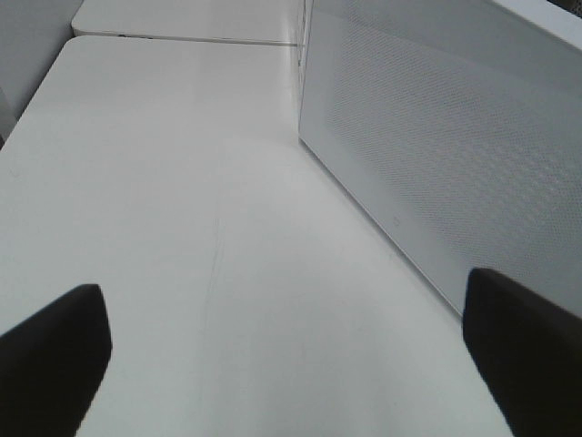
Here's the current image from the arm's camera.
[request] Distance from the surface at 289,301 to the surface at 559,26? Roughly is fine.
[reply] Close to 28 cm.
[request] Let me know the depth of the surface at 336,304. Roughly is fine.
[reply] Close to 40 cm.
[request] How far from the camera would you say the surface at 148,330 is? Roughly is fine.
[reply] Approximately 38 cm.
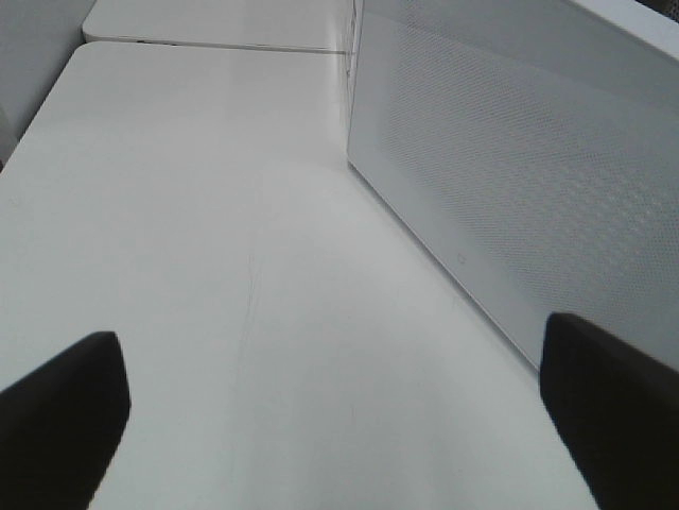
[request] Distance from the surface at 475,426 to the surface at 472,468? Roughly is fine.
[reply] Close to 3 cm.
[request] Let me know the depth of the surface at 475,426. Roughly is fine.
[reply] Close to 37 cm.
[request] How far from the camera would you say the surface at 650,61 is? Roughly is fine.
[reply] Approximately 25 cm.
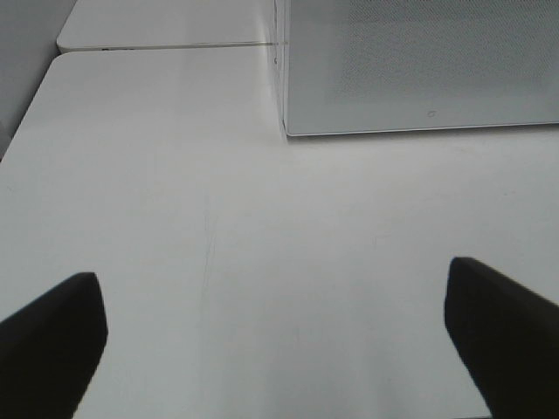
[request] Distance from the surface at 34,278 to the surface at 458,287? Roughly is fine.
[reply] Close to 42 cm.
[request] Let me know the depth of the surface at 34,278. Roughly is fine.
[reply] Close to 42 cm.
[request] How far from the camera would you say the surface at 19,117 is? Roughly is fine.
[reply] Approximately 61 cm.
